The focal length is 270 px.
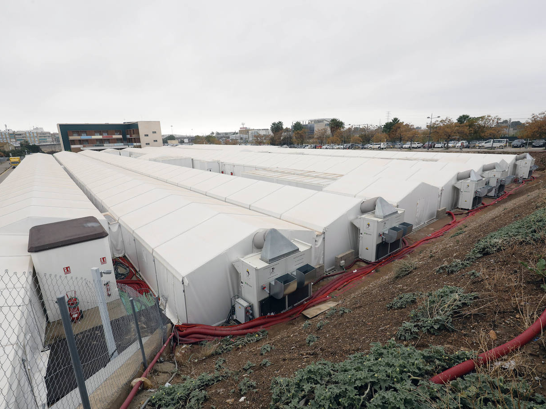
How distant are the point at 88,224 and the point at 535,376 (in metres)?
10.5

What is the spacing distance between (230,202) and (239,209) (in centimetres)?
272

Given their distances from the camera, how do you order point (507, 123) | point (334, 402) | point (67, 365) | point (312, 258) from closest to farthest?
1. point (334, 402)
2. point (67, 365)
3. point (312, 258)
4. point (507, 123)

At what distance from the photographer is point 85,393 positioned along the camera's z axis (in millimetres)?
3790

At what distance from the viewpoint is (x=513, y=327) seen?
4.25 metres

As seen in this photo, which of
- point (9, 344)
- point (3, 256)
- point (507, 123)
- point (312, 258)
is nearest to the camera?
point (9, 344)

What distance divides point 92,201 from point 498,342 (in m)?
19.9

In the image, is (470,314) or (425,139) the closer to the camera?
(470,314)

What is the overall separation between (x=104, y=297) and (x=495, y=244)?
30.8 ft

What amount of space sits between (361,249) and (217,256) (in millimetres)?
6621

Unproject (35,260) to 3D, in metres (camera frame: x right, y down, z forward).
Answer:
(-6.09, 1.44, 7.04)

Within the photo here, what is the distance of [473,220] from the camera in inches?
586

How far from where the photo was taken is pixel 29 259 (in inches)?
296

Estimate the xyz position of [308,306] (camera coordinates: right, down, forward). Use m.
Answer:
(1.12, 3.25, 8.72)

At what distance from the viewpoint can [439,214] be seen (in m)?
17.1

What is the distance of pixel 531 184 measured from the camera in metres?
22.8

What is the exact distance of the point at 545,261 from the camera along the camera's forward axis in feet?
16.9

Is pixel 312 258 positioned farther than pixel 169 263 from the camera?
Yes

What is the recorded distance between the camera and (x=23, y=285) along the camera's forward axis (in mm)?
6257

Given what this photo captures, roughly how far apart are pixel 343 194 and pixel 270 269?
8.49 meters

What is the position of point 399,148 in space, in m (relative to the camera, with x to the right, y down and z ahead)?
(28.89, -12.84, 62.80)

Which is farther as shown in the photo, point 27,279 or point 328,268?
point 328,268

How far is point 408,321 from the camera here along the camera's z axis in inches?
206
